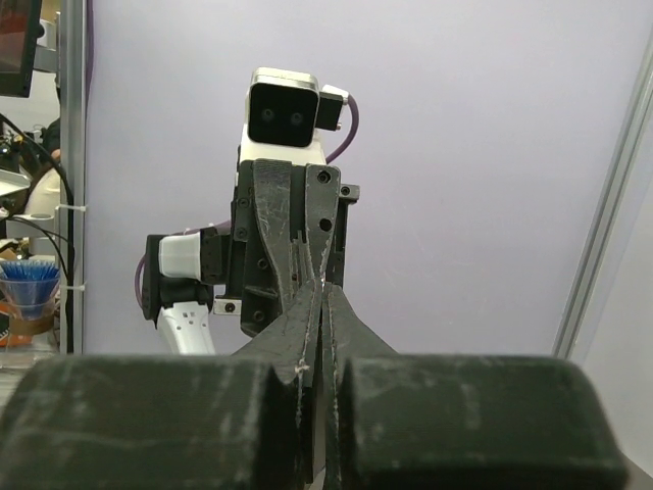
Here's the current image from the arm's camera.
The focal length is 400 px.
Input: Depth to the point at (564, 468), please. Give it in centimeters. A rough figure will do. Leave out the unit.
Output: 3
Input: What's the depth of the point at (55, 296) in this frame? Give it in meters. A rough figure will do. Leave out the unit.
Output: 0.72
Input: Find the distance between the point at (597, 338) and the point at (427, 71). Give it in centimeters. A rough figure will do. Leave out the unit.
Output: 66
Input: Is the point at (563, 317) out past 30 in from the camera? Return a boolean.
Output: true
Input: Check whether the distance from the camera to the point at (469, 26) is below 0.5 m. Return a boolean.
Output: false
